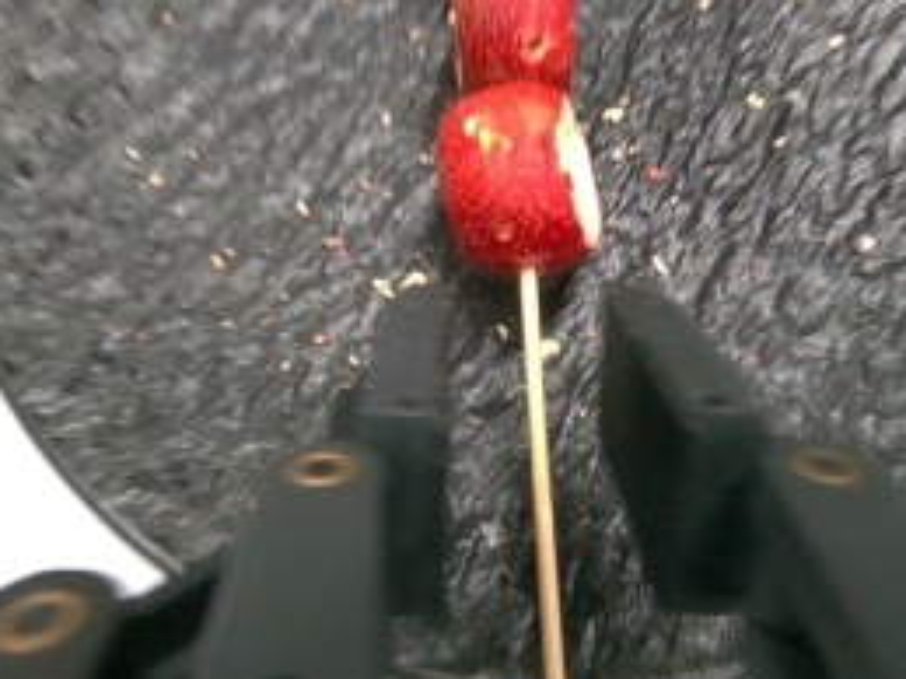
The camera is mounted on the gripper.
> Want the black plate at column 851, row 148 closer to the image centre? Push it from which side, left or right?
right
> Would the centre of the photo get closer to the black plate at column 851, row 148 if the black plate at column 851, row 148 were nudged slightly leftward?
yes
